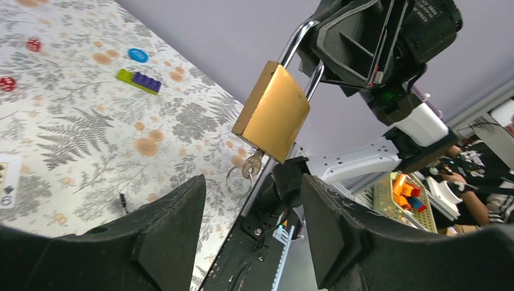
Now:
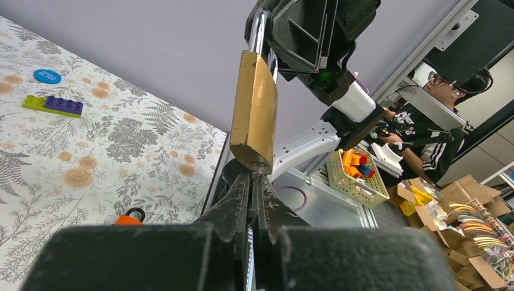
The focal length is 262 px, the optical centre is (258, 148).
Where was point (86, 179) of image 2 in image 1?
[153, 149]
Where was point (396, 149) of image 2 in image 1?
[455, 189]
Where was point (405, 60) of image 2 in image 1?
[490, 95]
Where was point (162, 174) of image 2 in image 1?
[216, 160]
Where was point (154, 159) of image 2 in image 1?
[211, 145]
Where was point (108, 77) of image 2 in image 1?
[185, 63]
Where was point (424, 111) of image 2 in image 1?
[500, 154]
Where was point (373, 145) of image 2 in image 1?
[428, 179]
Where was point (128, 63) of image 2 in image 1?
[204, 54]
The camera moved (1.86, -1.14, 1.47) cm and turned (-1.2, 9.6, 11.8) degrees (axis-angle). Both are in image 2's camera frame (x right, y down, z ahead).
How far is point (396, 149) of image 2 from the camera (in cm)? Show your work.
Match in image 1: (455, 189)
Lens distortion: small
With the camera's turn undone = (455, 189) rotated by (1.2, -9.6, -11.8) degrees = (397, 147)
Shift in y = 147 − 149 = -2 px, too small to triangulate
Depth by eye ≈ 135.3 cm
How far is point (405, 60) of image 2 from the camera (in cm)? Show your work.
Match in image 1: (490, 95)
Lens distortion: small
With the camera's turn undone = (490, 95) rotated by (1.2, -9.6, -11.8) degrees = (409, 59)
Shift in x = 409 − 405 = 4 px, too small to triangulate
Depth by eye ≈ 67.1 cm
